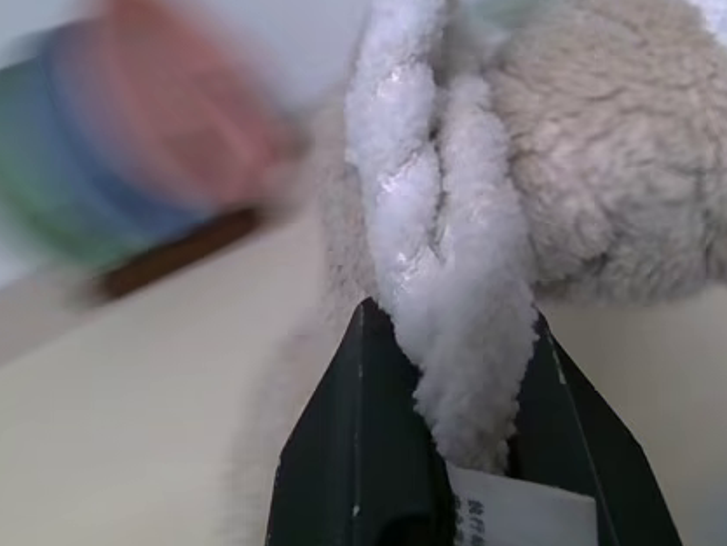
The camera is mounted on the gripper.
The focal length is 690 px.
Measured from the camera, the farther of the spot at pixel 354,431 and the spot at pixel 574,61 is the spot at pixel 574,61.
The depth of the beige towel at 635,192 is 0.08 m.
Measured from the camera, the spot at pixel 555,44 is 0.09 m away.
